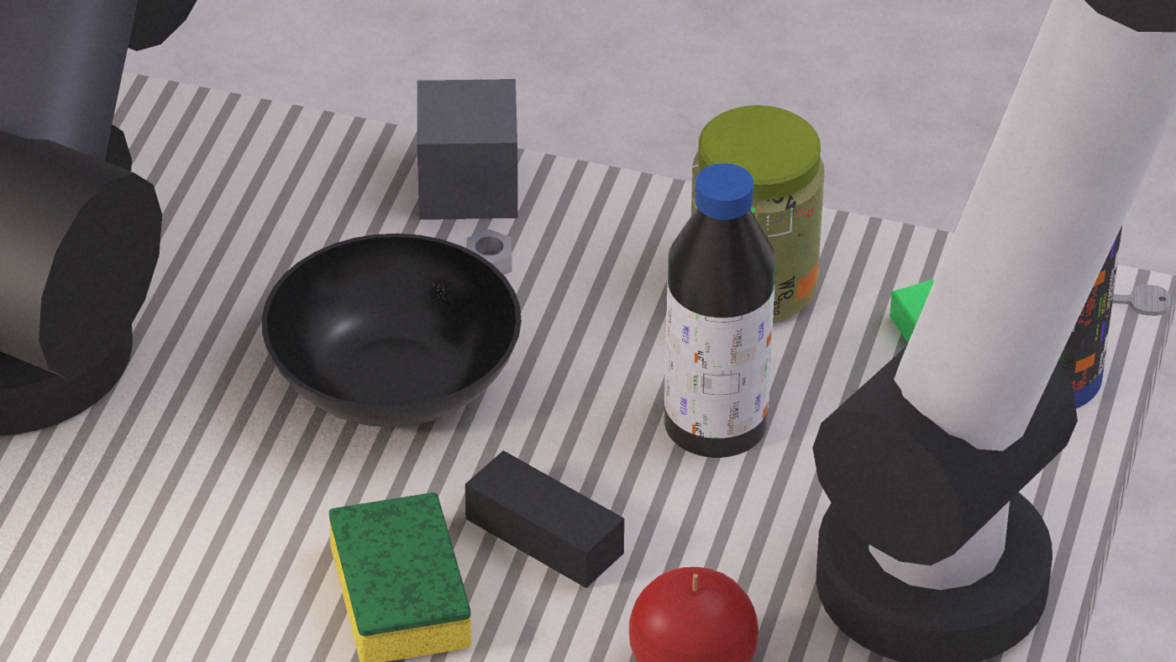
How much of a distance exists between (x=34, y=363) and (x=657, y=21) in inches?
69.92

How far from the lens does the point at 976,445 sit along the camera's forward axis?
201.0 cm

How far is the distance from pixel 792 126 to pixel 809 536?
0.778 feet

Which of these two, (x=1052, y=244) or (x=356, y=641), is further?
(x=356, y=641)

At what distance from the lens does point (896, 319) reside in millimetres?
2282

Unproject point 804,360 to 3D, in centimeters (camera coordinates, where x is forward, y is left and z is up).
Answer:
(226.5, -12.1, -1.7)

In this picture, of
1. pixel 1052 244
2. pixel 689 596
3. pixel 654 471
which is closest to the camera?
pixel 1052 244

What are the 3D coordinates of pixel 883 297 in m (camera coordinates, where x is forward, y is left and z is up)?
(2.304, -0.168, 0.019)

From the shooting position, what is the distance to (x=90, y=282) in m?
2.023

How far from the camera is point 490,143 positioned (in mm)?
2313

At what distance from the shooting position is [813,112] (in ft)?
11.942

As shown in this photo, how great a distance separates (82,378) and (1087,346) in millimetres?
548

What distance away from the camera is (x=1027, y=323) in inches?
76.14

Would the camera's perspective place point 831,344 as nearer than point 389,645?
No

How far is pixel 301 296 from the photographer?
7.407ft

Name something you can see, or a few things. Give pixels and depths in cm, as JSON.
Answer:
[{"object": "bottle", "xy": [719, 320], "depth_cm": 213.9}, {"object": "block", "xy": [544, 518], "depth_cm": 213.6}]

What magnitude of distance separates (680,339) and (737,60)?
1.555 metres

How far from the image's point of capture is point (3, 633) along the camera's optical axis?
83.08 inches
